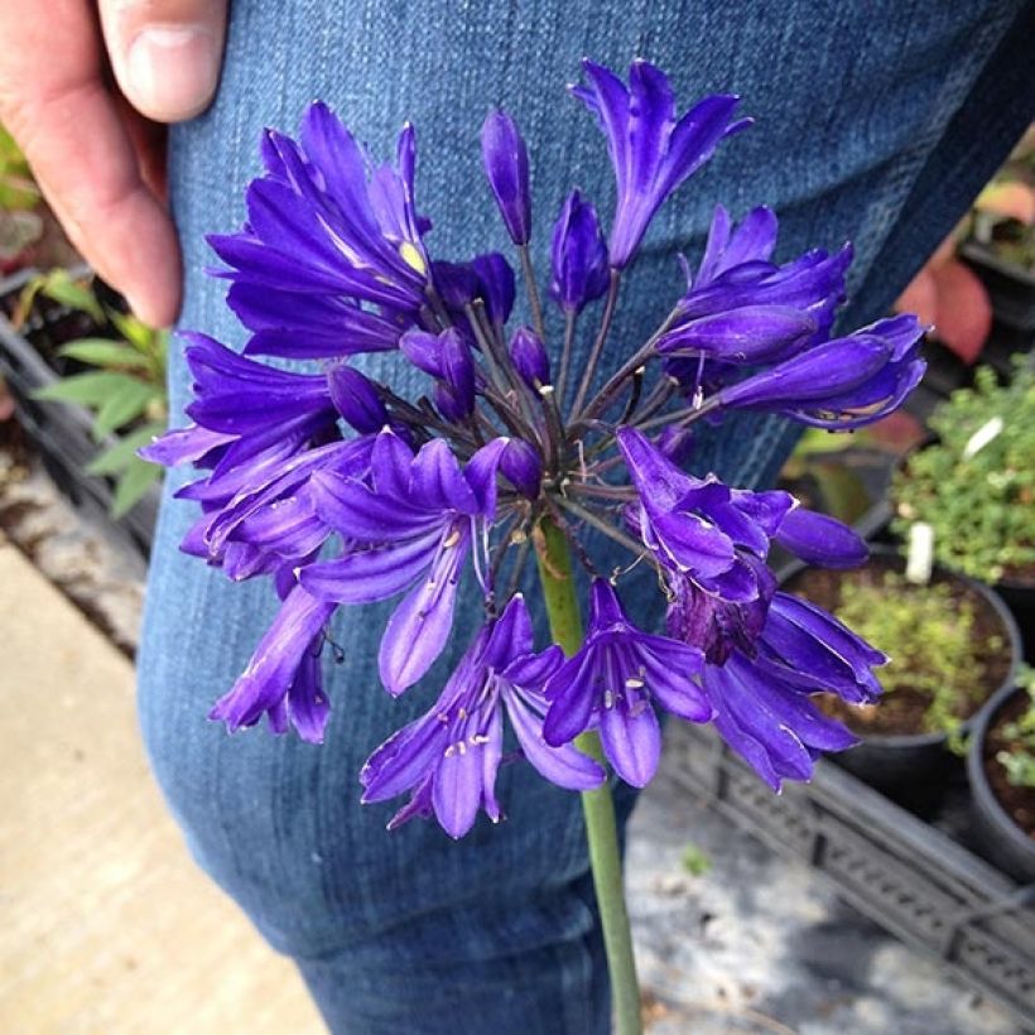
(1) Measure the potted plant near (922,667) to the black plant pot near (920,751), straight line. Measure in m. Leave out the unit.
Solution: 0.05
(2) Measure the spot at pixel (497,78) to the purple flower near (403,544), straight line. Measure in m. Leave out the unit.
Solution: 0.14
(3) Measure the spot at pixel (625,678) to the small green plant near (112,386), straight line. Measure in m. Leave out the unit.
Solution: 0.56
